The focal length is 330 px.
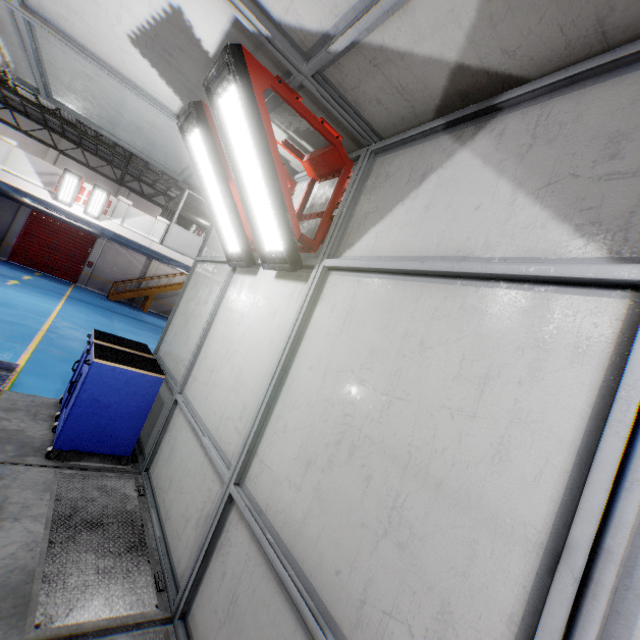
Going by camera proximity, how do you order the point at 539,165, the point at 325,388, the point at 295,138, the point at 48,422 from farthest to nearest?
the point at 48,422, the point at 295,138, the point at 325,388, the point at 539,165

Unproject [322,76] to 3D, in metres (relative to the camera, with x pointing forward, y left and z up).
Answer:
(2.30, -0.02, 1.71)

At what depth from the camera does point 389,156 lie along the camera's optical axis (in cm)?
254

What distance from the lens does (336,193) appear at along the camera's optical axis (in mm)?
2865

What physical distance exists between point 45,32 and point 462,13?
12.0 feet

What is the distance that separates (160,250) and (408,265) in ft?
53.5

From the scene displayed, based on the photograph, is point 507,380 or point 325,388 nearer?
point 507,380

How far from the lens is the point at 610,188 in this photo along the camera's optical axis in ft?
4.31

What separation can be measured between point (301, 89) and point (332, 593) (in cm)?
323

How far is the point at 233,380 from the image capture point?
3160mm

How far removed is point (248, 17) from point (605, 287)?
7.98ft

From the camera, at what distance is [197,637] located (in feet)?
7.26

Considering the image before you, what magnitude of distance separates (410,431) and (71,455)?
13.8 ft

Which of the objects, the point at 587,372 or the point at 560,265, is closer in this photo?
the point at 587,372

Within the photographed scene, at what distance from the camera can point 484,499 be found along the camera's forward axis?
1250 mm

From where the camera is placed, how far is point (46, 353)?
7.46 meters

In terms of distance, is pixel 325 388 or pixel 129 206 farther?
pixel 129 206

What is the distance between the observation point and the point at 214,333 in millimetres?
3988

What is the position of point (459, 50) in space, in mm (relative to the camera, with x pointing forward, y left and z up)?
(1773, -749, 1454)

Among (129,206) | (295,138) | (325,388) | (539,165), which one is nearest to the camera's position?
(539,165)

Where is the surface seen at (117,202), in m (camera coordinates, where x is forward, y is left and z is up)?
(14.45, 8.99, 5.23)

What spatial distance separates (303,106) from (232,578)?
3442 mm

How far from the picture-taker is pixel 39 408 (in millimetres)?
4578
